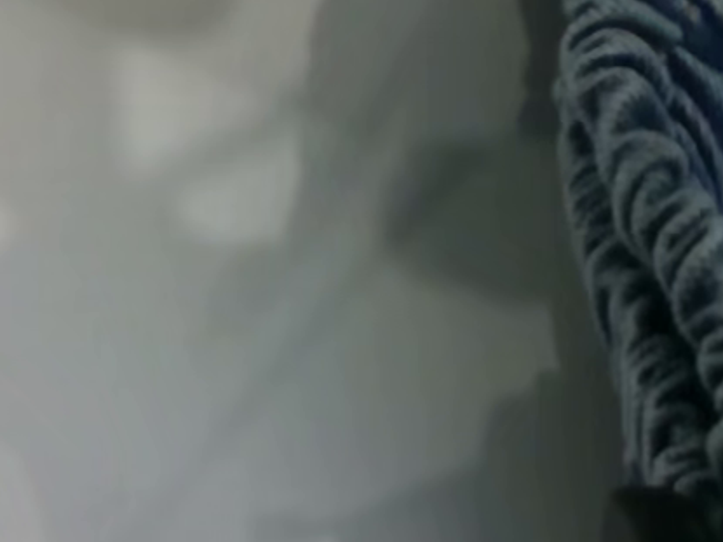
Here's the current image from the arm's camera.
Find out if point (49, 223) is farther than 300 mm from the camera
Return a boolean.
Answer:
False
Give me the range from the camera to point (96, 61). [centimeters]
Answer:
17.3 cm
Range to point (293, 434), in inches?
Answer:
7.8 in
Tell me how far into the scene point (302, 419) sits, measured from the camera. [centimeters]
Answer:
19.9 cm
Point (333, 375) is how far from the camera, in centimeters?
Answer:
20.0 cm
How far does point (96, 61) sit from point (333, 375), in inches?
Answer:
2.8 in
